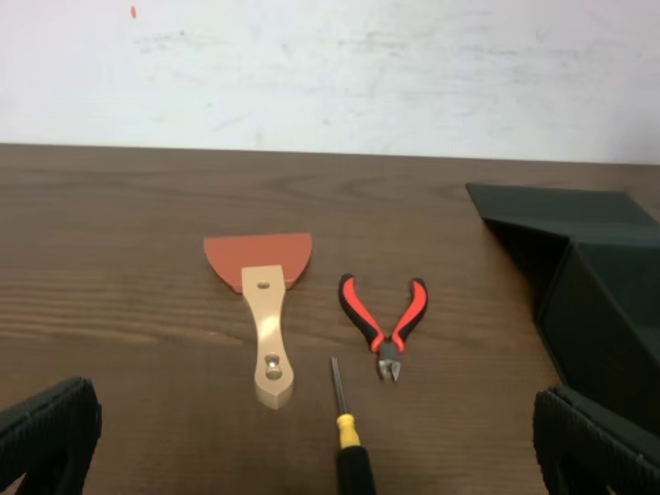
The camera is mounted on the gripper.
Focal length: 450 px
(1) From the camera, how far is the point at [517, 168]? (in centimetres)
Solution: 60.3 cm
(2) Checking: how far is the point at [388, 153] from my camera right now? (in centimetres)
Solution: 61.8 cm
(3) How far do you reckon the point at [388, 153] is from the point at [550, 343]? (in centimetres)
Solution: 35.7 cm
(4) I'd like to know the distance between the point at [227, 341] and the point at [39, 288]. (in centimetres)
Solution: 17.4 cm
